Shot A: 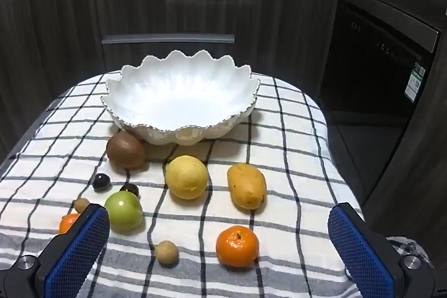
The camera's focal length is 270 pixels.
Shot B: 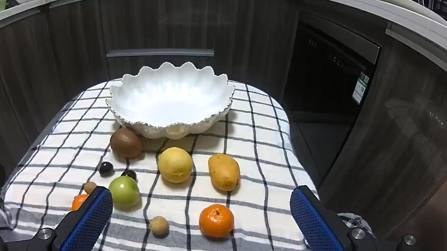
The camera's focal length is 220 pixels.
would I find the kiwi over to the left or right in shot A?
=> left
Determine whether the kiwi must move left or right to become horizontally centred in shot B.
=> right
